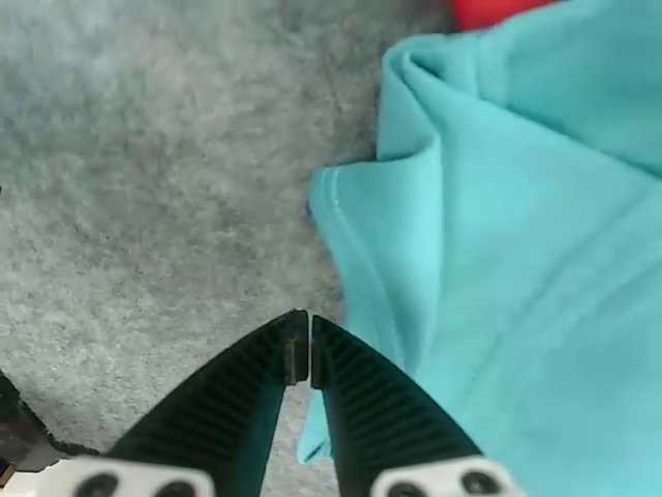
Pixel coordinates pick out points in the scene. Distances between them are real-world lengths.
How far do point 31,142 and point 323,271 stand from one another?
0.318 feet

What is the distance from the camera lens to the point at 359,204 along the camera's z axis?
13.6 centimetres

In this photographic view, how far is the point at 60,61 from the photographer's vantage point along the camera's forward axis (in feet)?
0.414

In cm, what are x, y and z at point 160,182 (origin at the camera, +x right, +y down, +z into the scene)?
(-5.6, -2.1, 14.5)

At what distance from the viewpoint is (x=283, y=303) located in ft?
0.553

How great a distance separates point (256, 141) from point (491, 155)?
0.215ft

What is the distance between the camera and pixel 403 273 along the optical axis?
14.1 cm

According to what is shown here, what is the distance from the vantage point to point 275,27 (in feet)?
0.386

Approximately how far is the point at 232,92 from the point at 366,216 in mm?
51

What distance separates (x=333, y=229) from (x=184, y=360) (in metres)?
0.092

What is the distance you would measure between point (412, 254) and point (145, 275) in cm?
9.6

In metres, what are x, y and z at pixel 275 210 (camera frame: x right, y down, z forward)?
(-0.021, -0.012, 0.147)

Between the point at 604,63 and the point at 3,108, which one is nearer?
the point at 604,63

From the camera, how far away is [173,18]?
11.8 cm

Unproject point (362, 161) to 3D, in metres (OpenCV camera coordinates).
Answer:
(0.006, -0.025, 0.135)

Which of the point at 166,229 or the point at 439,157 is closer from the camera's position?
the point at 439,157

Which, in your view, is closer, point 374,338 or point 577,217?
point 577,217

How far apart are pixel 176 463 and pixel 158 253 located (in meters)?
0.097

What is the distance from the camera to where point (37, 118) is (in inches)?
5.35

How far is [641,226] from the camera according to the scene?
0.131 m

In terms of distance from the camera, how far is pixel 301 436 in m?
0.212
